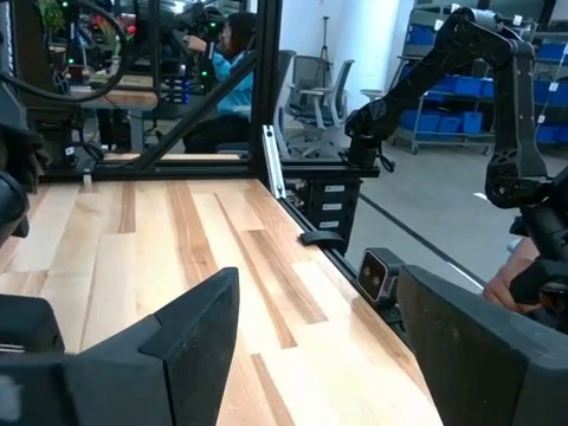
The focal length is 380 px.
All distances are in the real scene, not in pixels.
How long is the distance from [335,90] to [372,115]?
11.000 feet

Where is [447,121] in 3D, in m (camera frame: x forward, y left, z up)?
(5.028, -2.165, 1.210)

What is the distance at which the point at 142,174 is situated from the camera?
0.696m

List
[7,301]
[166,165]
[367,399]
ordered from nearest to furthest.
[7,301] → [367,399] → [166,165]

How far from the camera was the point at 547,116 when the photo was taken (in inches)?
206.96

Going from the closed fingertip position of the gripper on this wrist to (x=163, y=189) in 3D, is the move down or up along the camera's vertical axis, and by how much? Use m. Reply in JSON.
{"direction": "up", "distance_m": 0.060}

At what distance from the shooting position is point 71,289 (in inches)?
15.09

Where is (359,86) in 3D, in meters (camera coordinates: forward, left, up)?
(4.044, -0.795, 1.329)

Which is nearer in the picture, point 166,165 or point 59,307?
point 59,307

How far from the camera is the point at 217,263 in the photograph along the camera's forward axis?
45.9cm

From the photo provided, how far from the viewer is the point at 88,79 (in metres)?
1.836

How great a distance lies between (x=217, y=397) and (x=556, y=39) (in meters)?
6.498

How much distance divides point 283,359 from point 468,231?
9.543ft

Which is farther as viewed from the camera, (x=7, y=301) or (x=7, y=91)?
(x=7, y=91)

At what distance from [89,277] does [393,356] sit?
31.7 cm

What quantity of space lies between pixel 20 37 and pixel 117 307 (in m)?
0.376

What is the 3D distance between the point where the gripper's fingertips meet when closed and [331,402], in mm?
218

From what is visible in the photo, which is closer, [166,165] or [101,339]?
[101,339]

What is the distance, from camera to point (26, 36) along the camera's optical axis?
485 millimetres

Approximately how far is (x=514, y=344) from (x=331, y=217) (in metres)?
0.795

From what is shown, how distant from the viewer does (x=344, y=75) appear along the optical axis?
3.889m

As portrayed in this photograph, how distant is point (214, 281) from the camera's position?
9.4 centimetres

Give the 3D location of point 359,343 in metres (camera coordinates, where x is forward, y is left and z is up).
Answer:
(0.351, -0.069, -0.121)

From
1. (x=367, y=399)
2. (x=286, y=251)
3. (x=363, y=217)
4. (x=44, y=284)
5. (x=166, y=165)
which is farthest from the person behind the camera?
(x=363, y=217)

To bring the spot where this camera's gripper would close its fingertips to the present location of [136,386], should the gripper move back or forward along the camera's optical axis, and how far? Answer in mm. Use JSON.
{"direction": "back", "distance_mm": 60}

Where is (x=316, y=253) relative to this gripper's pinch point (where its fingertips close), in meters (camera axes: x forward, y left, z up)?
(0.396, -0.032, -0.034)

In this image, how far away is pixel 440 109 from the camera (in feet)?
16.438
